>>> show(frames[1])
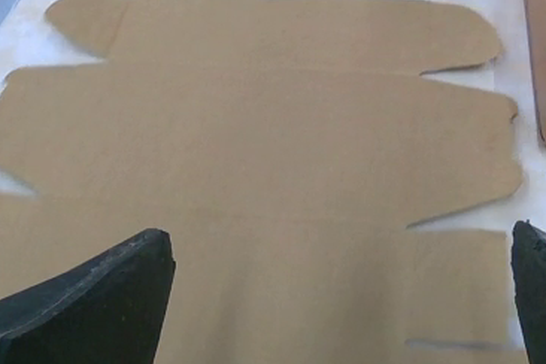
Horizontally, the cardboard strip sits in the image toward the right.
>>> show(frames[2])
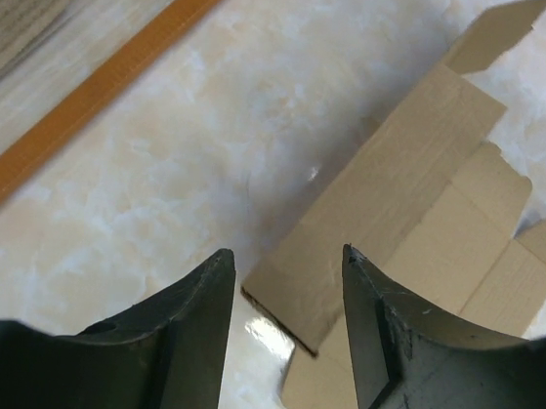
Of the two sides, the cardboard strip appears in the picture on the left.
